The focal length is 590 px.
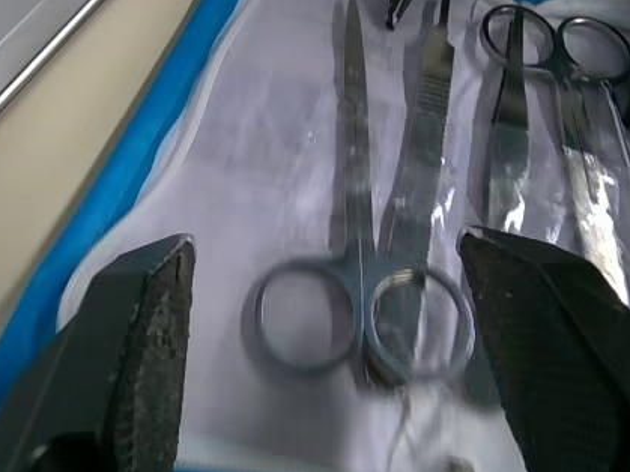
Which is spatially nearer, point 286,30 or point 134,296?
point 134,296

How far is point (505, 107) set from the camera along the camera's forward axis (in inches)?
6.31

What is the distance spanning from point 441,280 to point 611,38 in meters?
0.105

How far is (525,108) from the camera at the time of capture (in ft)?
0.530

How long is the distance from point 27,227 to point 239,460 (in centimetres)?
7.2

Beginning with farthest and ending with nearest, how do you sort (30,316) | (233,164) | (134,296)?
(233,164) > (30,316) > (134,296)

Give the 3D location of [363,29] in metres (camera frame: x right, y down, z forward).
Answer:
(0.014, -0.062, 0.174)

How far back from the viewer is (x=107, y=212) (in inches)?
5.31

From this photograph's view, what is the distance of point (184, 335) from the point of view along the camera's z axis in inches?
3.44

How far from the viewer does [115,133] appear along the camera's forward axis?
15.0 centimetres

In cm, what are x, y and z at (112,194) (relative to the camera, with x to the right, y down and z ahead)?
(-4.8, -1.0, 13.7)

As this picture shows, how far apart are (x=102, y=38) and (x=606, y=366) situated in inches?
6.08

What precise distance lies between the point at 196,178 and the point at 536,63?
0.103 m

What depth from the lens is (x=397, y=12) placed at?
0.171m

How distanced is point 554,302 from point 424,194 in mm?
75

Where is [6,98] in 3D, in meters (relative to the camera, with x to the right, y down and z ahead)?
(-0.082, -0.036, 0.149)

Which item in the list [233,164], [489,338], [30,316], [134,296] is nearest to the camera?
[134,296]

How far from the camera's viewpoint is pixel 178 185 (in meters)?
0.144

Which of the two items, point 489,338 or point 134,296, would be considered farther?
point 489,338

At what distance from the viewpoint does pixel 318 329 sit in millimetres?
129

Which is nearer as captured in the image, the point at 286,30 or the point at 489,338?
the point at 489,338

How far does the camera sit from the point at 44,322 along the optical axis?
0.395 ft
